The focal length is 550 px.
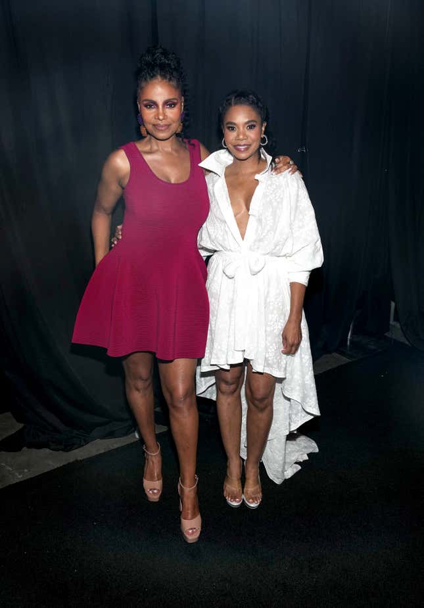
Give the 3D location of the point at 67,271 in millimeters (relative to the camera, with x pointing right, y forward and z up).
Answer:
(-690, 2617, 154)

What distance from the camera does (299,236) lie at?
2.02m

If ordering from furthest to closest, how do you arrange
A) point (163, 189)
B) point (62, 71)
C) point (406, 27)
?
point (406, 27)
point (62, 71)
point (163, 189)

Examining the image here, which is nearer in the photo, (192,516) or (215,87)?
(192,516)

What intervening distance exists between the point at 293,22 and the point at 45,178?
5.25 ft

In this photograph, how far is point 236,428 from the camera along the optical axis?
2.32m

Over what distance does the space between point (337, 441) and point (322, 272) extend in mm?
1246

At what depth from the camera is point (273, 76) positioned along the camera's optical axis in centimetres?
296

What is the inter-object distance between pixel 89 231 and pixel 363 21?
2.10 m

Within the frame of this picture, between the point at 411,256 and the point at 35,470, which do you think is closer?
the point at 35,470

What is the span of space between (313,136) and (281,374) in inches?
69.4

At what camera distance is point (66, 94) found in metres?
2.37

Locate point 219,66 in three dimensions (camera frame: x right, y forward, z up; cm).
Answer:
(4, 271, 118)

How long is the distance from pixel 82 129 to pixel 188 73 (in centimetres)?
59

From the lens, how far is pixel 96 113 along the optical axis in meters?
2.45

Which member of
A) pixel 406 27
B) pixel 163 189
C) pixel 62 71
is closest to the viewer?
pixel 163 189

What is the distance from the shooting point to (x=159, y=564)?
2.05 metres

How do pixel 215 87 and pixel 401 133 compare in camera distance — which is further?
pixel 401 133

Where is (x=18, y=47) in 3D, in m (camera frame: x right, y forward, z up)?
(-0.78, 2.22, 1.04)

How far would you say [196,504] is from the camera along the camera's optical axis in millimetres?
2195

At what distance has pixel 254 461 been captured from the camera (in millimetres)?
2346

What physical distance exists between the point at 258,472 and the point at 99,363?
39.1 inches

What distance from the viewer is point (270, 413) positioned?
224 centimetres
